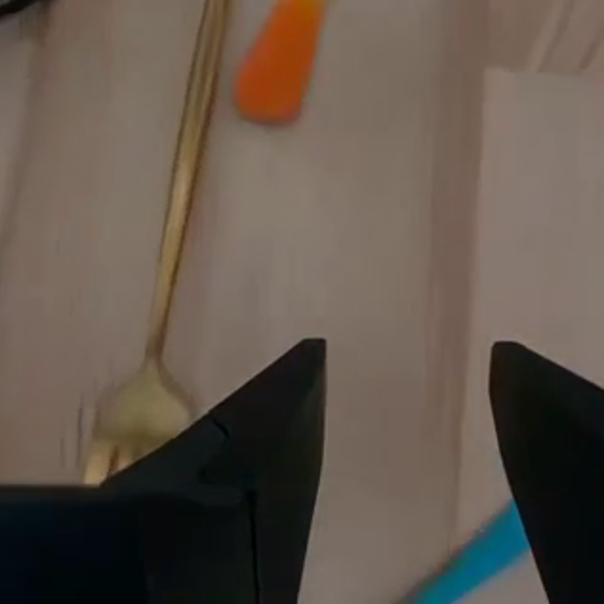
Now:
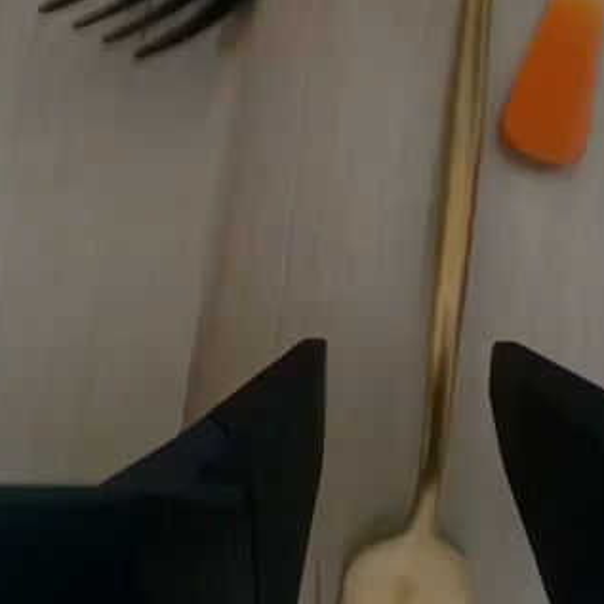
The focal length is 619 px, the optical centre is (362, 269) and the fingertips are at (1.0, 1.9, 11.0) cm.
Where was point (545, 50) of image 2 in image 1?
[273, 31]
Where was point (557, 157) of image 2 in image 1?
[278, 116]
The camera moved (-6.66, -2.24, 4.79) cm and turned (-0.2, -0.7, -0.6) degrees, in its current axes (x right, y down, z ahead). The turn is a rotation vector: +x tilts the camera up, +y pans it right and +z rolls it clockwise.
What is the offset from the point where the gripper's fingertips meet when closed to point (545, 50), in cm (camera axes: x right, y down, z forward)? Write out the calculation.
In image 1: (273, 31)
Lens distortion: small
Without the rotation = (273, 31) rotated by (0.2, 0.7, 0.6) degrees = (283, 28)
Parallax in x = 283 - 545 = -262 px
Pixels from centre = 283 - 362 = -79 px
Depth = (focal length · move right - pixels from centre · move ahead) / parallax = (619 · (-6.66) - (-79) · 4.79) / (-262) = (-4122.54 - (-378.41)) / (-262) = -3744.13 / (-262) = 14.3 cm
Right of the camera = (x - centre x) · depth / focal length = (545 - 362) · 14.3 / 619 = 4.2 cm
Down from the camera = (y - centre y) · depth / focal length = (50 - 269) · 14.3 / 619 = -5.1 cm
Offset = (right, down, depth) - fingertips = (4.2, -5.1, 14.3) - (1.0, 1.9, 11.0) = (3.2, -7.0, 3.3) cm
Would closing now pinch that exact spot? no
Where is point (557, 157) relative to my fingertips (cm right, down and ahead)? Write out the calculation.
In image 1: (278, 116)
Lens distortion: small
Without the rotation = (278, 116) rotated by (0.2, 0.7, 0.6) degrees = (287, 113)
Parallax in x = 287 - 557 = -270 px
Pixels from centre = 287 - 362 = -75 px
Depth = (focal length · move right - pixels from centre · move ahead) / parallax = (619 · (-6.66) - (-75) · 4.79) / (-270) = (-4122.54 - (-359.25)) / (-270) = -3763.29 / (-270) = 13.9 cm
Right of the camera = (x - centre x) · depth / focal length = (557 - 362) · 13.9 / 619 = 4.4 cm
Down from the camera = (y - centre y) · depth / focal length = (157 - 269) · 13.9 / 619 = -2.5 cm
Offset = (right, down, depth) - fingertips = (4.4, -2.5, 13.9) - (1.0, 1.9, 11.0) = (3.4, -4.4, 2.9) cm
Would closing now pinch that exact spot? no
